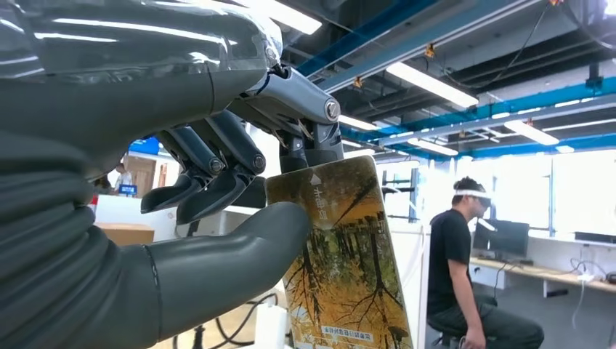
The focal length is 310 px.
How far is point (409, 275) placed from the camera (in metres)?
0.543

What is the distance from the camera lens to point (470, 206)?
73.16 inches

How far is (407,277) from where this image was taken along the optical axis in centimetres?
54.3
